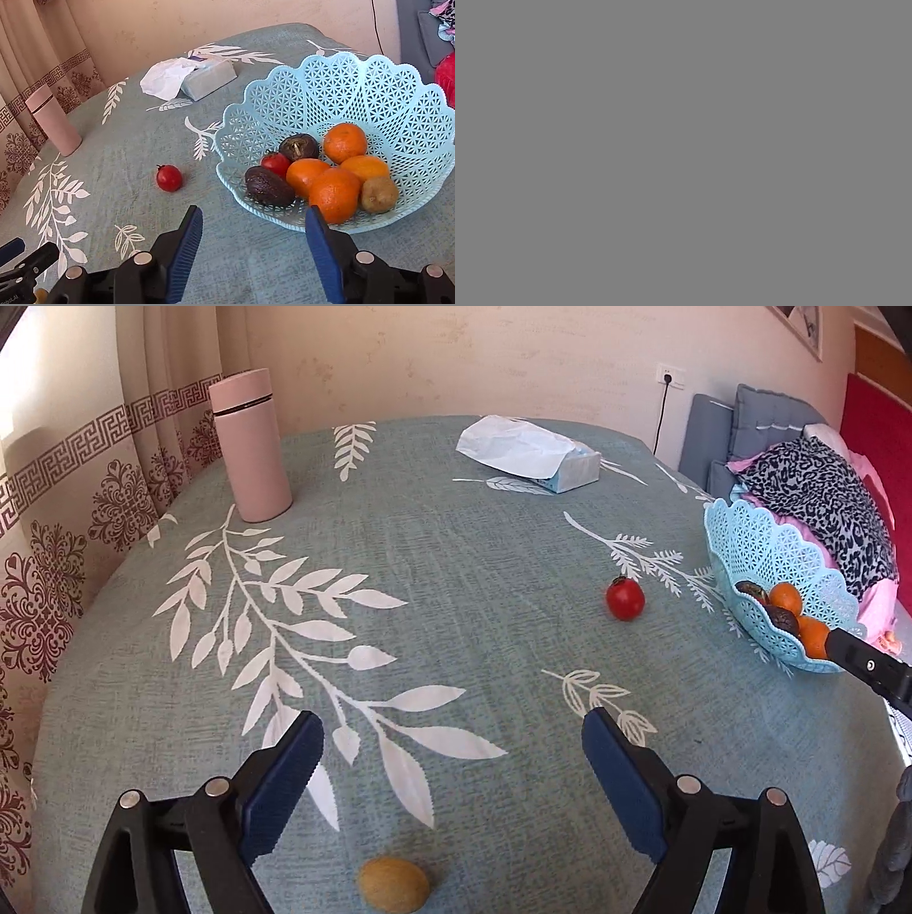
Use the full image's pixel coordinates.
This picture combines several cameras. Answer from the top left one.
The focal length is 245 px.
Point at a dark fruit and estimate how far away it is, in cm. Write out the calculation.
Position in the image: (299, 147)
Endpoints: (278, 150), (318, 144)
Apparent size = sqrt((318 - 278)**2 + (150 - 144)**2) = 40 px
True size ~ 3.8 cm
Distance = focal length * true size / apparent size = 245 * 3.8 / 40 = 23.3 cm
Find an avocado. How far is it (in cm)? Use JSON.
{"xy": [268, 187], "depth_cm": 16.9}
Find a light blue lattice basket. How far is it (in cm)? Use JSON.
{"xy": [393, 88], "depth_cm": 22.6}
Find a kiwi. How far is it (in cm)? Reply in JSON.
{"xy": [380, 195], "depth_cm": 14.4}
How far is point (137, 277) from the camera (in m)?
0.06
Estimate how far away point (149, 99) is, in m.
0.48
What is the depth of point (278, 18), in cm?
108.1
